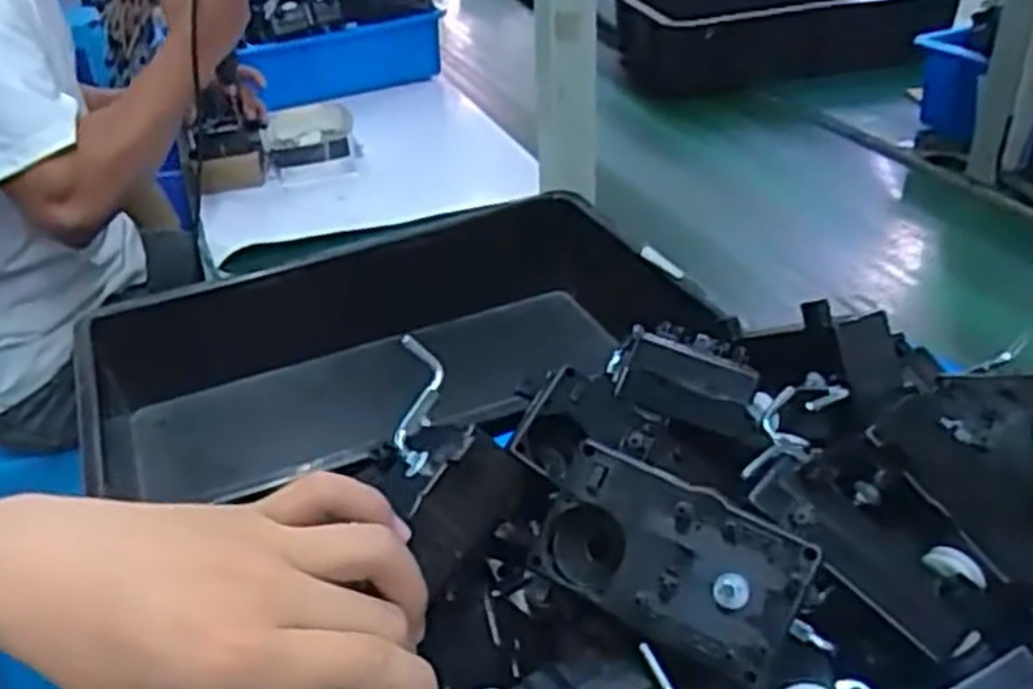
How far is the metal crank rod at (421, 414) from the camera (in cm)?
41.6
